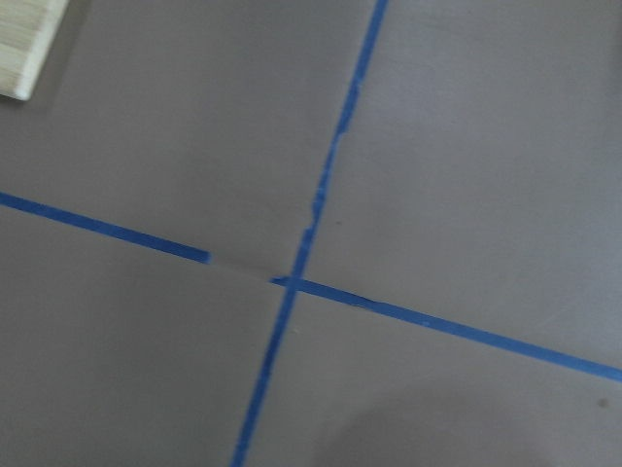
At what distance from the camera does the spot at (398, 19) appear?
around 0.385 m
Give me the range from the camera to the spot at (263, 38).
around 0.380 m
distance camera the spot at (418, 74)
around 0.382 m
